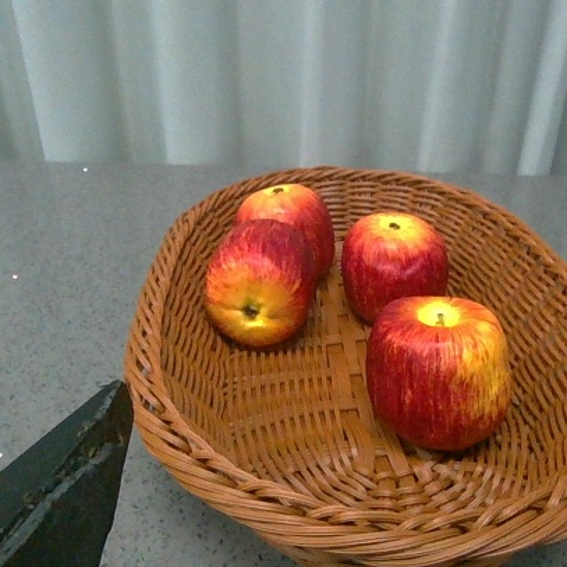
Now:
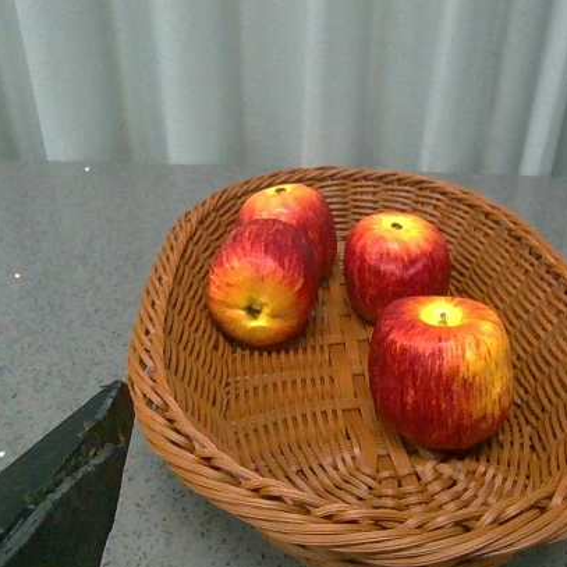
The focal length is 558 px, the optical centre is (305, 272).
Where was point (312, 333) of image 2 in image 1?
[310, 334]
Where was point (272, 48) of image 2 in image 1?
[270, 47]
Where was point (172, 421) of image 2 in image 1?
[168, 423]
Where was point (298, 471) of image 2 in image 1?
[296, 472]
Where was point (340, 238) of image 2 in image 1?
[338, 239]
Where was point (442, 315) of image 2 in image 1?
[439, 315]
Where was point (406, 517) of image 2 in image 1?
[403, 518]
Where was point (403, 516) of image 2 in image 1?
[400, 517]
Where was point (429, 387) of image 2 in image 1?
[426, 388]
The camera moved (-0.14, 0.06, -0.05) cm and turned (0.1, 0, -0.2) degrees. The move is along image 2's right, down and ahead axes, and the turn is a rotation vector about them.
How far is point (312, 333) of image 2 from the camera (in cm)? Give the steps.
Same point in image 1: (310, 334)
Lens distortion: small
Without the rotation = (310, 334) rotated by (-0.1, 0, 0.2) degrees = (310, 335)
Parallax in x = 310 - 312 = -2 px, too small to triangulate
Depth ≈ 35.7 cm
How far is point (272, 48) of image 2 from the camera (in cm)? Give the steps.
Same point in image 1: (270, 47)
Lens distortion: small
Without the rotation = (270, 47) rotated by (-0.1, 0, 0.2) degrees = (271, 48)
Parallax in x = 271 - 272 = -1 px, too small to triangulate
Depth ≈ 63.4 cm
